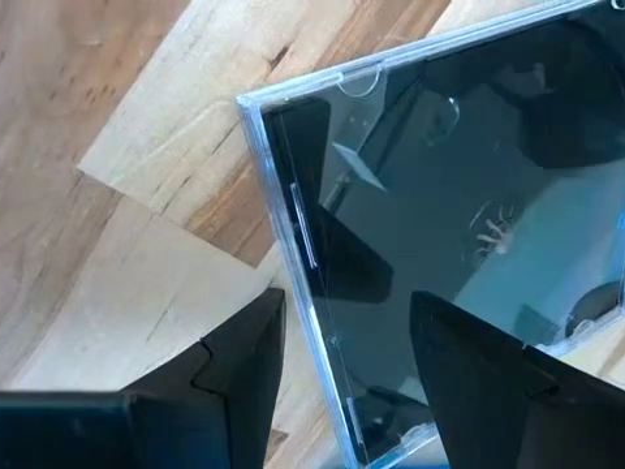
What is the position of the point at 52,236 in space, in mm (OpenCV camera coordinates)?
(-45, 0, 74)

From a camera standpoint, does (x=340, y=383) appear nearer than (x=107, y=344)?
No

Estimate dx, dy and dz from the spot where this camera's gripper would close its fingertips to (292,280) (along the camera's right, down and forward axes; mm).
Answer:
(-16, -9, -9)

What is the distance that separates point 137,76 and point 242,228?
0.113ft

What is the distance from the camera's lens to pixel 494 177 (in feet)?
0.377

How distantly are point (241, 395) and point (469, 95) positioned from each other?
0.085 meters

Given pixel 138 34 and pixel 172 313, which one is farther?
pixel 172 313

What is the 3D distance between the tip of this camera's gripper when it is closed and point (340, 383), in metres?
0.026

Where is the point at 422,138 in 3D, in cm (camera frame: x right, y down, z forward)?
(2.6, -2.3, 10.1)

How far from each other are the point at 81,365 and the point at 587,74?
14.4cm

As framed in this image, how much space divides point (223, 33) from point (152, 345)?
0.064 m

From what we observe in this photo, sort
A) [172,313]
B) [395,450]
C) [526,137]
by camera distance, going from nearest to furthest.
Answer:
[172,313] → [526,137] → [395,450]

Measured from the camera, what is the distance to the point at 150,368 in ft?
0.301

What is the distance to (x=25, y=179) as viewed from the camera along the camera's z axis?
0.069m

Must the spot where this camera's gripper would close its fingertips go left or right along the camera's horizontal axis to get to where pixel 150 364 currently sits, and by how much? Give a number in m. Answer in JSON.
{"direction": "left", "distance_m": 0.047}

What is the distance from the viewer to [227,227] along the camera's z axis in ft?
0.286

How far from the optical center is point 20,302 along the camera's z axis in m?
0.075

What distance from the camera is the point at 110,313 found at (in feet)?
0.273

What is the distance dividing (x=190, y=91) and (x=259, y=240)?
0.109ft

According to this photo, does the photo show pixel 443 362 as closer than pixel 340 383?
Yes

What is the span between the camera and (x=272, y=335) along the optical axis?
0.085m

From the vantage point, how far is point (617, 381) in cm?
20.3

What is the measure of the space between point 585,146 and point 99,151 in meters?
0.130

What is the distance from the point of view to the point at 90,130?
0.230 ft

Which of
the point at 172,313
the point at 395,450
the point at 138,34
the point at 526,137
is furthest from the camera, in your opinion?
the point at 395,450

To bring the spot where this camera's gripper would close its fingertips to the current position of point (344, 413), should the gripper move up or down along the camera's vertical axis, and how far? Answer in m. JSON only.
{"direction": "down", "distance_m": 0.034}

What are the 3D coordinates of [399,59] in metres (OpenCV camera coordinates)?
(0.019, -0.038, 0.091)
